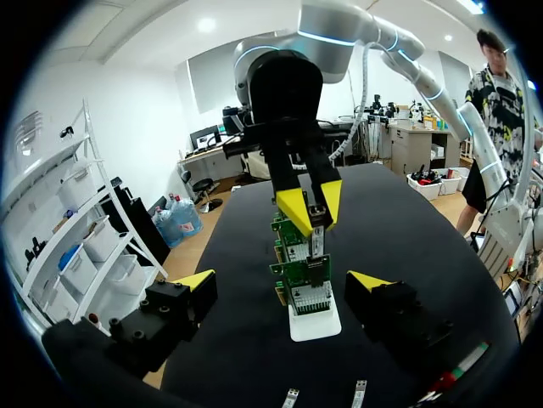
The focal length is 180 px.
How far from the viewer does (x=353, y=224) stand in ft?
1.403

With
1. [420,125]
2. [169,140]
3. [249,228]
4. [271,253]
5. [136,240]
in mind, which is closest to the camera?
[271,253]

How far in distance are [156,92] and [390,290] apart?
3243 mm

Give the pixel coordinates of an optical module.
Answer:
(318, 242)

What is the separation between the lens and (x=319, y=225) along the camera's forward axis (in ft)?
0.515

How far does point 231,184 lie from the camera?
2.981 meters

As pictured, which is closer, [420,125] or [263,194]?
[263,194]

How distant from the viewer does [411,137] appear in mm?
1408

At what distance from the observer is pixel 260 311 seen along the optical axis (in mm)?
281

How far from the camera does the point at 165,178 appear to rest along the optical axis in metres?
2.156

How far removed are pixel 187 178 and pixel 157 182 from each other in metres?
0.447

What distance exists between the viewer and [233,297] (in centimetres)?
31.8

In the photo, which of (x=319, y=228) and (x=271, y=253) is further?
(x=271, y=253)

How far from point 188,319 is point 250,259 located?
1.142 feet

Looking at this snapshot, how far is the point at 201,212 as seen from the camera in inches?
92.43

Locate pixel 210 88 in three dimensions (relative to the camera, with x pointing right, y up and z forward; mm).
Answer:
(-1226, 2109, 2484)

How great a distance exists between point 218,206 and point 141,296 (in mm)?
1618

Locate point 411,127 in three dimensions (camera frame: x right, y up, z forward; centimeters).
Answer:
(148.3, 90.7, 144.7)
